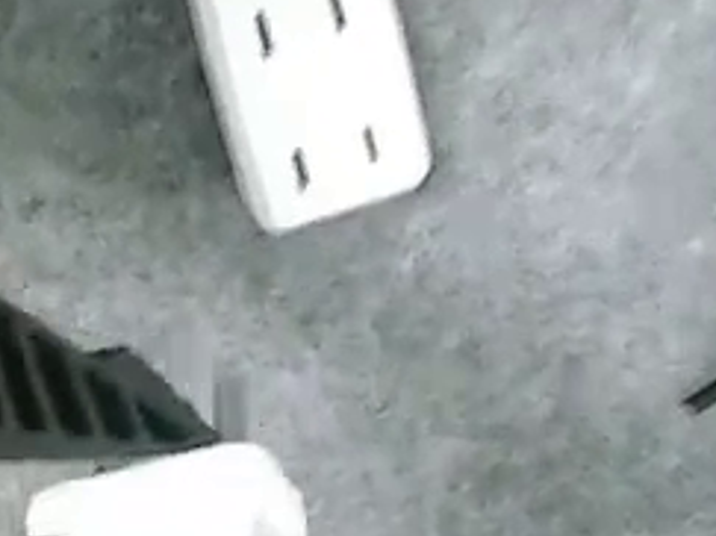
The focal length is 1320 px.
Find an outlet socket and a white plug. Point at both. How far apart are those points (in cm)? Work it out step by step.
Outlet socket: at (299, 42), depth ~ 20.4 cm
White plug: at (160, 522), depth ~ 11.4 cm
Gap across the image ~ 6.7 cm
Depth gap = 20.4 - 11.4 = 9.0 cm
Total distance = sqrt(gap across the image**2 + depth gap**2) = sqrt(6.7**2 + 9.0**2) = 11.2 cm
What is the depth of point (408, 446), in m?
0.251
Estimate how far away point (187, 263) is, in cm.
23.4
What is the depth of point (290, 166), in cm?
21.1
